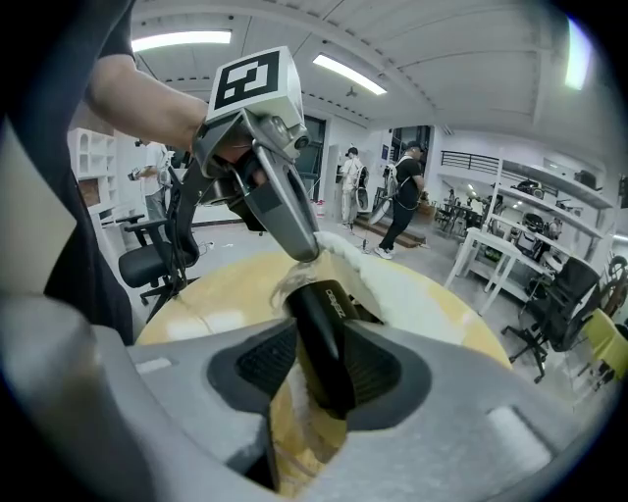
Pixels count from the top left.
Question: Okay, pixel <329, 156> versus pixel <383, 160>: which one's closer to the camera?
(A) pixel <329, 156>
(B) pixel <383, 160>
Answer: (A) pixel <329, 156>

Question: Tell me the distance from the camera to pixel <443, 257>.
(A) 0.7 m
(B) 2.3 m
(C) 1.3 m
(D) 0.4 m
Answer: (B) 2.3 m

Question: Of the two, pixel <203, 209> and pixel <375, 134>, which one is farther back?
(A) pixel <375, 134>
(B) pixel <203, 209>
Answer: (A) pixel <375, 134>

Question: Pixel <441, 280> is how far from the camera?
(A) 1.2 m
(B) 1.6 m
Answer: (B) 1.6 m

Question: What's the range from the camera to pixel <259, 153>? A rough figure will do.
Answer: 0.1 m

Question: Distance of pixel <441, 280> relative to pixel <383, 160>?
(A) 7.5 m
(B) 4.0 m
Answer: (B) 4.0 m

Question: How far apart are pixel <443, 257> and pixel <259, 153> in real space, point to point?
(A) 2.1 m
(B) 5.2 m
(C) 3.3 m
(D) 1.3 m
Answer: (C) 3.3 m

